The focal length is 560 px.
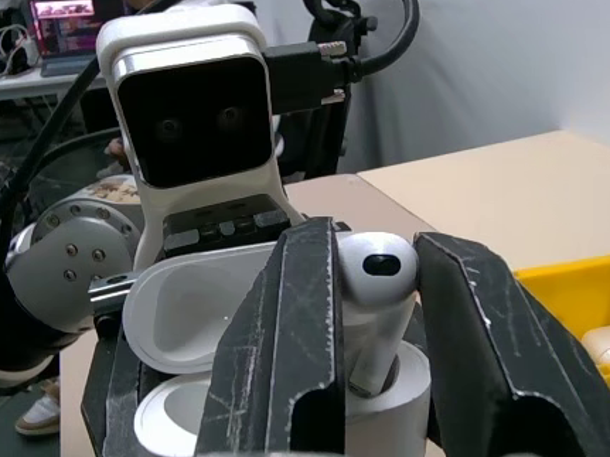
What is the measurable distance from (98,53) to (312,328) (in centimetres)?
11.1

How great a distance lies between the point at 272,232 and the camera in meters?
0.17

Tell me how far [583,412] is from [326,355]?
28mm

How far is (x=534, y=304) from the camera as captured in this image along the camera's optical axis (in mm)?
69

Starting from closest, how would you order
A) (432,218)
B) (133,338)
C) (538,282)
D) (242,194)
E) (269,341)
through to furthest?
(269,341) < (133,338) < (242,194) < (538,282) < (432,218)

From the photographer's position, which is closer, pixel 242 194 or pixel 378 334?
pixel 378 334

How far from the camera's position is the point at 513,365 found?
0.06 metres

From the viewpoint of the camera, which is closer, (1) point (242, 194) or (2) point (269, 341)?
(2) point (269, 341)

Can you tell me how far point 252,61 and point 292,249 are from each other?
7.7 centimetres

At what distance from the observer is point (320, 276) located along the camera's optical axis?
74 millimetres

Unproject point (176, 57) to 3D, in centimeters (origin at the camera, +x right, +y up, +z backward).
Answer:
(-3.2, 4.2, -13.9)

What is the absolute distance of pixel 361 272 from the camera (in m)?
0.09

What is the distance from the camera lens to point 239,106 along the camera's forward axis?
150 mm

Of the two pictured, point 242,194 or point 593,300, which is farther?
point 593,300

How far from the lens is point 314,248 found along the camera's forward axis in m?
0.08

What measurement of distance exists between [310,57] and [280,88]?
0.040 feet

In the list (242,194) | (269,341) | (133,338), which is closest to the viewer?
(269,341)

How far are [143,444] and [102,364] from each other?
4.0 cm

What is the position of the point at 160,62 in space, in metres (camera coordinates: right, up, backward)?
(-0.035, 0.040, -0.137)

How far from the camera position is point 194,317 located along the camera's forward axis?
131mm

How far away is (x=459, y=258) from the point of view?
0.08 m

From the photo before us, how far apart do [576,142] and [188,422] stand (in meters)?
0.89

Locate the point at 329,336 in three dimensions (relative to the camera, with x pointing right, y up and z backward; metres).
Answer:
(0.003, -0.012, -0.064)
